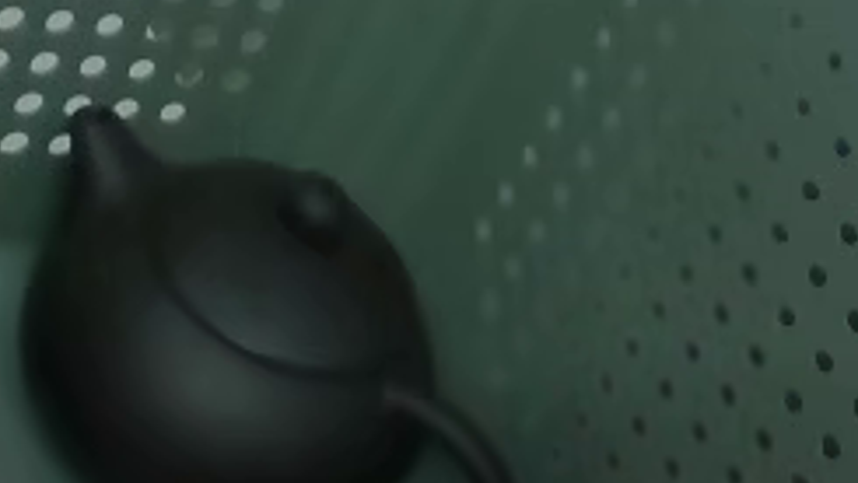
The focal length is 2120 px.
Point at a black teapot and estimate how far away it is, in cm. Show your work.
Pixel: (225, 323)
Endpoints: (33, 291), (461, 413)
Size in pixels = √((461 − 33)² + (413 − 291)²) = 445 px
Physical size ≈ 8.5 cm
Depth = focal length × physical size / size in pixels = 2120 × 8.5 / 445 = 40.5 cm
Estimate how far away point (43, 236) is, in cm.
43.2
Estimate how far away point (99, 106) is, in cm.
41.9
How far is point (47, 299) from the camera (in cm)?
40.0
